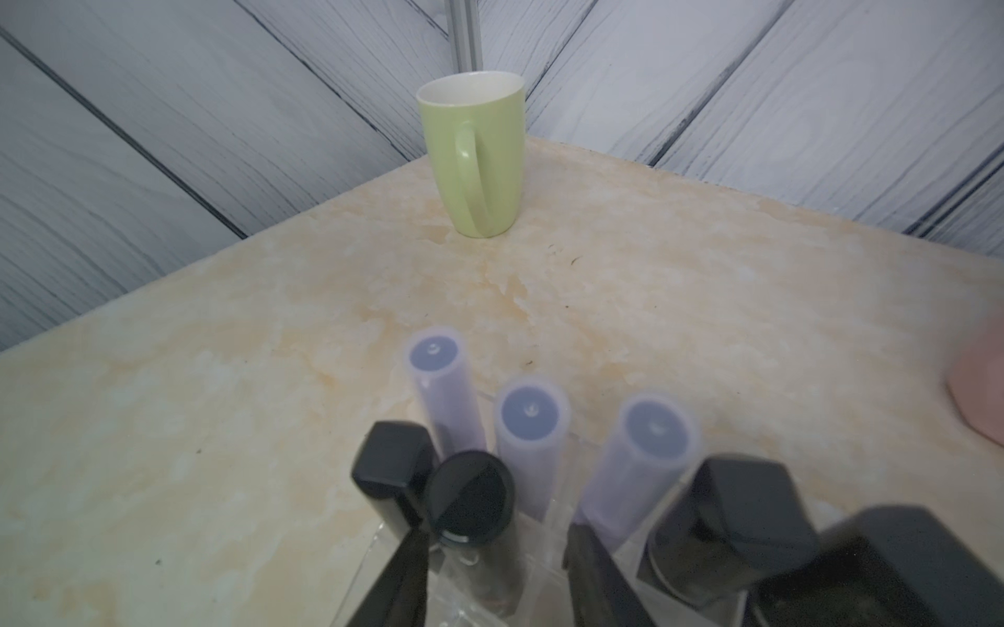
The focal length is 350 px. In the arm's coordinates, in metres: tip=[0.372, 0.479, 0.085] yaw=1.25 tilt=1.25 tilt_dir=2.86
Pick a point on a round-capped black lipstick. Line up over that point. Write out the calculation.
Round-capped black lipstick: at (470, 500)
Where the gripper would land: (499, 535)
Gap right in the picture ≈ -0.004 m
Gap up in the picture ≈ 0.001 m
Picture right, in the arm's axes = (cos(yaw), sin(yaw)) = (cos(1.25), sin(1.25)) = (0.315, 0.949)
Picture up, in the arm's axes = (-sin(yaw), cos(yaw)) = (-0.949, 0.315)
Move = gap right × picture right + gap up × picture up = -0.004 × (0.315, 0.949) + 0.001 × (-0.949, 0.315) = (-0.002, -0.003) m
New position = tip + move = (0.372, 0.479) + (-0.002, -0.003) = (0.370, 0.476) m
Distance to move = √((-0.002)² + (-0.003)²) = 0.004 m
Lined up to begin with (within 0.02 m)? 0.004 < 0.02, so yes
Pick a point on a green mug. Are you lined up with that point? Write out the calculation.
Green mug: at (472, 163)
Where the gripper would land: (499, 535)
Gap right in the picture ≈ -0.018 m
Gap up in the picture ≈ 0.215 m
Picture right, in the arm's axes = (cos(yaw), sin(yaw)) = (cos(1.25), sin(1.25)) = (0.315, 0.949)
Picture up, in the arm's axes = (-sin(yaw), cos(yaw)) = (-0.949, 0.315)
Move = gap right × picture right + gap up × picture up = -0.018 × (0.315, 0.949) + 0.215 × (-0.949, 0.315) = (-0.210, 0.051) m
New position = tip + move = (0.372, 0.479) + (-0.210, 0.051) = (0.162, 0.530) m
Distance to move = √((-0.210)² + 0.051²) = 0.216 m
Lined up (within 0.02 m)? 0.216 ≥ 0.02, so no
